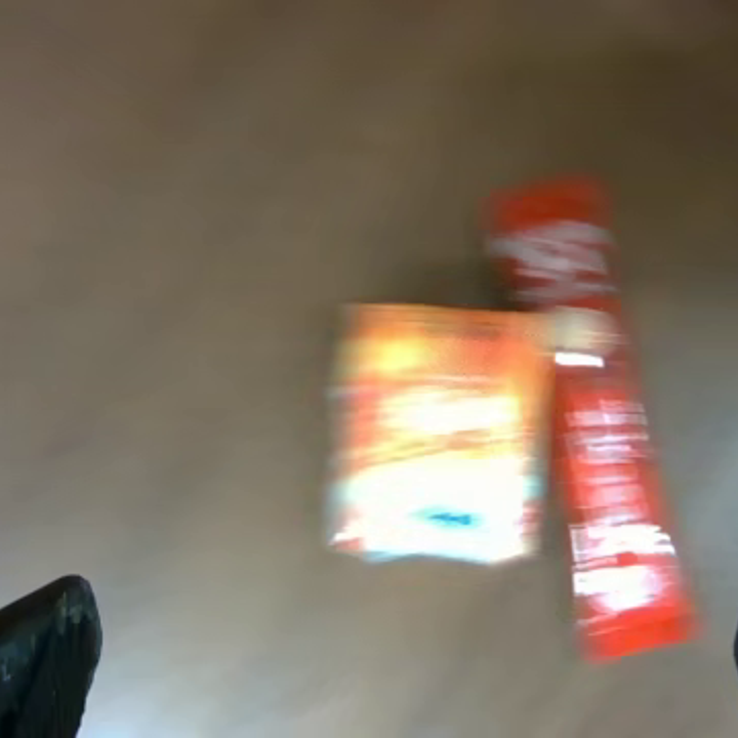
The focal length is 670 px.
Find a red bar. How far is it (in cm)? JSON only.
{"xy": [591, 443], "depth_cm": 21.5}
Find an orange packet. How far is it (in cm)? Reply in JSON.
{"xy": [435, 429], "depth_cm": 19.1}
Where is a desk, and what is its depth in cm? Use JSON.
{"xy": [76, 244], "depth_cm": 22.1}
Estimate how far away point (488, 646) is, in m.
0.22
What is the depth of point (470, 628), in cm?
21.8
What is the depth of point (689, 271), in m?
0.23
